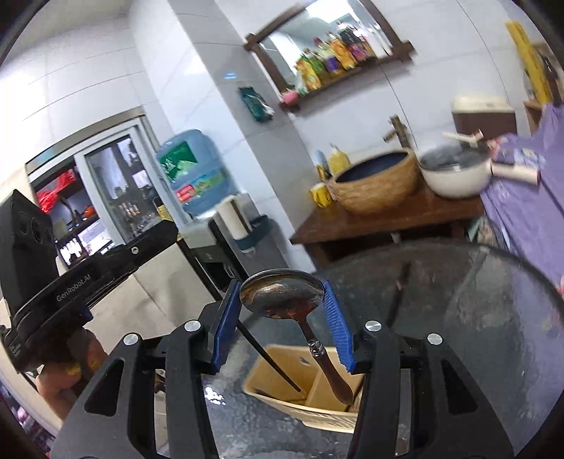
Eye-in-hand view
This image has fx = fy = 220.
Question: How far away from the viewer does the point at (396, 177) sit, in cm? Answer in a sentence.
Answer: The estimated depth of the point at (396, 177) from the camera is 64.0cm.

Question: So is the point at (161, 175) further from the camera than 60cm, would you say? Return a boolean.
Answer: true

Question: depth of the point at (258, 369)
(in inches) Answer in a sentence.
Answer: The point at (258, 369) appears at a camera distance of 8.4in.

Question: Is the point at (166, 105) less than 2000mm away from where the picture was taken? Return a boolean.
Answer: true

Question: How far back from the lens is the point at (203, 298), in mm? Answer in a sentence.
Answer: The z-distance from the camera to the point at (203, 298) is 1143mm.

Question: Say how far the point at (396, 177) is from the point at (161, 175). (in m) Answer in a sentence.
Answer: The estimated distance from the point at (161, 175) to the point at (396, 177) is 1.171m.

